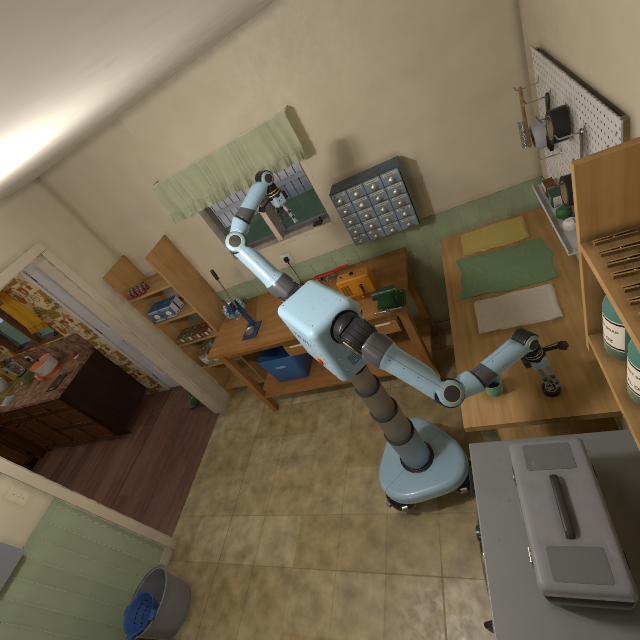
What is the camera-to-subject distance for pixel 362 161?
2189 millimetres

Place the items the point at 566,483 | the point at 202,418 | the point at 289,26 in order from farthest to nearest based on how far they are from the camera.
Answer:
1. the point at 202,418
2. the point at 289,26
3. the point at 566,483

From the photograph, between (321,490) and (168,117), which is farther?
(321,490)

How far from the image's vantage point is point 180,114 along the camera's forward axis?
2.16m

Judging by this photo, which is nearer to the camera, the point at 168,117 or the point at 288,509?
the point at 168,117

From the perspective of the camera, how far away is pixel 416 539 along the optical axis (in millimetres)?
2079

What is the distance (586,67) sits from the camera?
1.07m

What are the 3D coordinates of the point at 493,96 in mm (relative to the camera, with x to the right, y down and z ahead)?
(867, -1117, 1863)

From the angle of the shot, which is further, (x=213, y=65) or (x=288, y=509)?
(x=288, y=509)

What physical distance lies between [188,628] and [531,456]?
2.45 metres

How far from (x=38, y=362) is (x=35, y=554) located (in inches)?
98.63

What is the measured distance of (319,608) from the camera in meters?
2.08

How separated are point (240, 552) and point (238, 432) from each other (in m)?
1.01

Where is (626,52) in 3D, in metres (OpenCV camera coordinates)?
(0.680, -0.594, 0.827)

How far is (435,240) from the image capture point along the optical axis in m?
2.48

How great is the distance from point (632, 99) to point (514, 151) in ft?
4.21

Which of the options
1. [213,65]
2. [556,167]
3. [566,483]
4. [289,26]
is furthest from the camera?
[213,65]

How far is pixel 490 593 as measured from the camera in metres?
1.11

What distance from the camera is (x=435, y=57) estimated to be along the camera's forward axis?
1.79 m

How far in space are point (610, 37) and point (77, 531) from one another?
3.26 meters

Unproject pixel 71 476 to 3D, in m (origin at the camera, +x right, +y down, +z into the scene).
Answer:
(-2.777, 1.749, 4.165)

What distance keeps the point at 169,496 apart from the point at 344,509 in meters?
1.71

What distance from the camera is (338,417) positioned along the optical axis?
9.605ft
